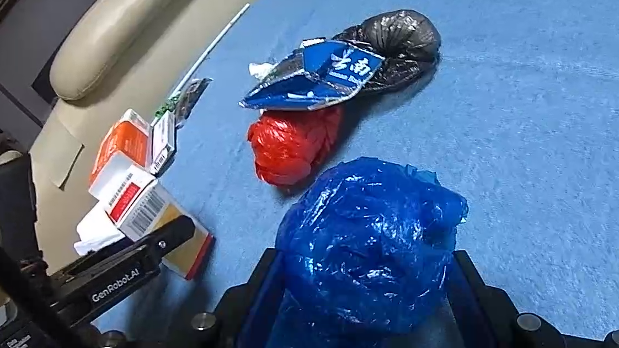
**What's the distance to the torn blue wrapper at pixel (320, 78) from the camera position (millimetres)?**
Approximately 223 millimetres.

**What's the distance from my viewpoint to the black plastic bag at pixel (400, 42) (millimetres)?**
Approximately 234 millimetres.

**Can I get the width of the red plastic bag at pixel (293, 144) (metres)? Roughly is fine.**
Approximately 0.06 metres.

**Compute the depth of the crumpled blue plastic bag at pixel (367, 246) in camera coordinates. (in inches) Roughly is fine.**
Approximately 4 inches.

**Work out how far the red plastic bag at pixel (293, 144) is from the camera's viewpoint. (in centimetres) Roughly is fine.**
Approximately 22 centimetres.

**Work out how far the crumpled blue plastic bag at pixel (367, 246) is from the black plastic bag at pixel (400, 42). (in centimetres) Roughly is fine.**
Approximately 17 centimetres.

